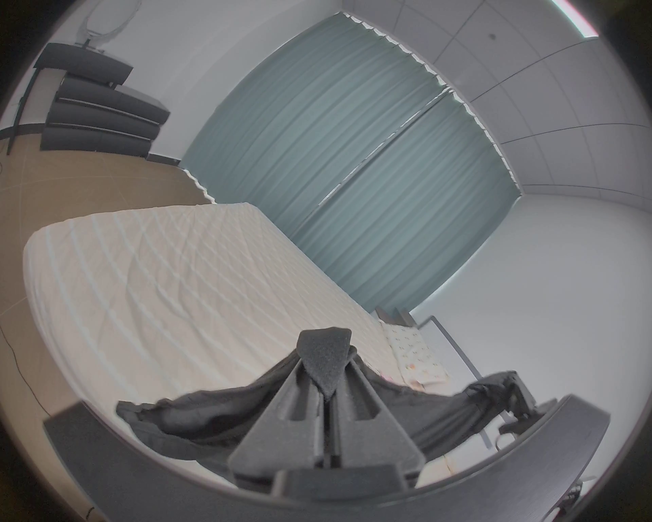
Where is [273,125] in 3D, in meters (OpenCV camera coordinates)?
(-0.533, -1.390, 1.501)

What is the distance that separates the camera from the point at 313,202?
67.24 inches

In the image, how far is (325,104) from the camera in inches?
55.57

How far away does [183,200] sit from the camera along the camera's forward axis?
136.6cm

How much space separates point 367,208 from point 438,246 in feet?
3.001

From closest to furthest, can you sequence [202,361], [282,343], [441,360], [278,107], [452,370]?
[202,361] < [282,343] < [452,370] < [441,360] < [278,107]

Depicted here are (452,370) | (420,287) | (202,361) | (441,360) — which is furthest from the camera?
(420,287)

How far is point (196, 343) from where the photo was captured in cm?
34.3

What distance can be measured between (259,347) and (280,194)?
155.6 cm

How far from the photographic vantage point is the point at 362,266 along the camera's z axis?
73.77 inches

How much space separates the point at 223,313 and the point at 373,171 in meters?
1.709

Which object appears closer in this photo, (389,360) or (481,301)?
(389,360)

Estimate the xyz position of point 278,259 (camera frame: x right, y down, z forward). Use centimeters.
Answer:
(-28.2, -0.7, 105.2)

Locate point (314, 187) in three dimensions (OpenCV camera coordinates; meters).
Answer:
(-0.106, -0.730, 1.663)

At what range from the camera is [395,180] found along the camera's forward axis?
1.598m

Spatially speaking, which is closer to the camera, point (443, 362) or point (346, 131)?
point (443, 362)

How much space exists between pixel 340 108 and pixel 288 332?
1980 millimetres

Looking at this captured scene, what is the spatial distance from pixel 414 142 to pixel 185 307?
214.0 centimetres

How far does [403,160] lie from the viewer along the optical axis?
1.534m

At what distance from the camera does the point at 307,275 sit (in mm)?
1211

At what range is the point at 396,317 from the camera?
1978mm

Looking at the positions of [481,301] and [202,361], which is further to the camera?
[481,301]

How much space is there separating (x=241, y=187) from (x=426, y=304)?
2.473m
